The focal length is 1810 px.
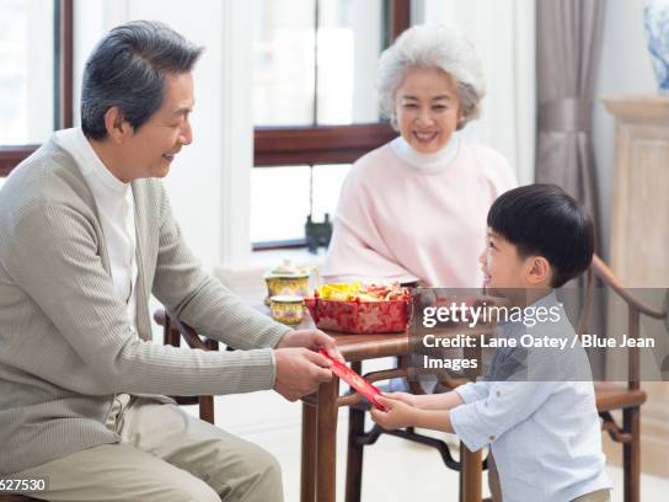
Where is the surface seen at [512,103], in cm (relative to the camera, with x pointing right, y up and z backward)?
(65, 54, -666)

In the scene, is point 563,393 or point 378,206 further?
point 378,206

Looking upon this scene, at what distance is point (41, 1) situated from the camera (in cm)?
577

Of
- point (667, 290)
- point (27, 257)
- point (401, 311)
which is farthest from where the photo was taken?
point (667, 290)

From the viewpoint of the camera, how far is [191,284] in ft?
13.6

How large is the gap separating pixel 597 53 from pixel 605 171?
450 mm

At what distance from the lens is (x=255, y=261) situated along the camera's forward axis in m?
6.38

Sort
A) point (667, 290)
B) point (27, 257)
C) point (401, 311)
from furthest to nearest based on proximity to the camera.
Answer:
point (667, 290)
point (401, 311)
point (27, 257)

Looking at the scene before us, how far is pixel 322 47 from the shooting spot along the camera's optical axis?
259 inches

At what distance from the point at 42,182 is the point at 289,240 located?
3.21 m

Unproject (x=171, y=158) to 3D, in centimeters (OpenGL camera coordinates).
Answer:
(-33, 19, -372)

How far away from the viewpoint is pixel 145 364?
11.5ft

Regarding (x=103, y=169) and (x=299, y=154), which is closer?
(x=103, y=169)

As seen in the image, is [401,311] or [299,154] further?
[299,154]

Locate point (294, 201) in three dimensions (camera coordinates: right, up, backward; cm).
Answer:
(-15, 18, -664)

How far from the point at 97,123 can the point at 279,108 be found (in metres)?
2.94

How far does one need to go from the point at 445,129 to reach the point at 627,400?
923 mm

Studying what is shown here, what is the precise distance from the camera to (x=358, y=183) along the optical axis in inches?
205

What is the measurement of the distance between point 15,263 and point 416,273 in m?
1.88

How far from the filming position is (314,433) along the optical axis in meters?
4.21

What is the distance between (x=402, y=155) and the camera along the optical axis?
5.26 m

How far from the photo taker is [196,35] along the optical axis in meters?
5.77

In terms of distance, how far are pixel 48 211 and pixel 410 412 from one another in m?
0.80
